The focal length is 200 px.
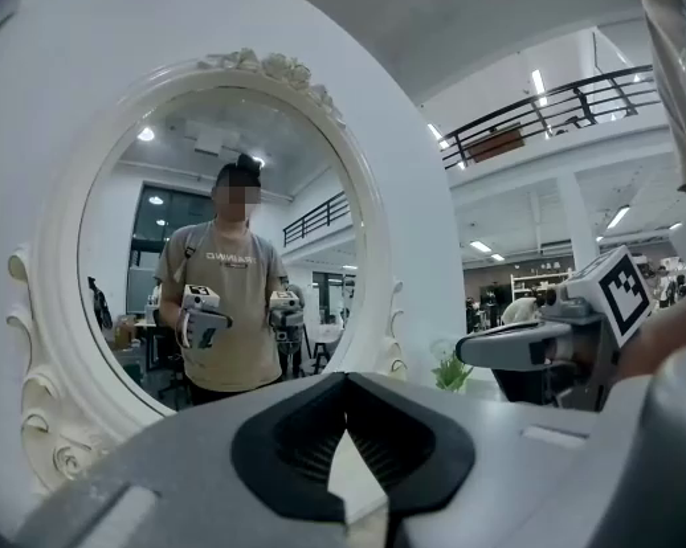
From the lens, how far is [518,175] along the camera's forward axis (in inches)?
73.43

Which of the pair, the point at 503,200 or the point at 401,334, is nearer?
the point at 401,334

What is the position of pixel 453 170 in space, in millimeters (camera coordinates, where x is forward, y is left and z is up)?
(2616, -1681, 1593)

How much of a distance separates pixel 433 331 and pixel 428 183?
550 millimetres

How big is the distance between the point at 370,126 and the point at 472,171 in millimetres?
2755

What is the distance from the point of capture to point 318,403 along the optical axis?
0.076m

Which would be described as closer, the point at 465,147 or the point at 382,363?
the point at 382,363

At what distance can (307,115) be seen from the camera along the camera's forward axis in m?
0.353

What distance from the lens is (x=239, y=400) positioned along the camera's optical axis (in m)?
0.067

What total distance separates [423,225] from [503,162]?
8.550 ft

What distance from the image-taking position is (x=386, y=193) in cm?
45.5

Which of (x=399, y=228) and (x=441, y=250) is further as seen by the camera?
(x=441, y=250)

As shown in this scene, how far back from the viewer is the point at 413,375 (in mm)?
449

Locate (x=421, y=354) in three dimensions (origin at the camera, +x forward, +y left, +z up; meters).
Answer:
(0.486, -0.209, -0.213)

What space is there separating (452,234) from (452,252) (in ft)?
0.311

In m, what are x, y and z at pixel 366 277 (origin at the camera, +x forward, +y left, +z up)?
(0.410, -0.048, -0.007)

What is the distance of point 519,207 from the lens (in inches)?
100.47

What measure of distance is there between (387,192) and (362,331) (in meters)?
0.330

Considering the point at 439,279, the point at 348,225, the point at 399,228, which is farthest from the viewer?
the point at 348,225

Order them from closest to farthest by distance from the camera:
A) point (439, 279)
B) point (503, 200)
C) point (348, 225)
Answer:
1. point (439, 279)
2. point (503, 200)
3. point (348, 225)

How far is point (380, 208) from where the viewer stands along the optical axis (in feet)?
1.375

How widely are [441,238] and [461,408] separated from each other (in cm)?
74.8

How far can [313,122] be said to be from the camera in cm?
36.2
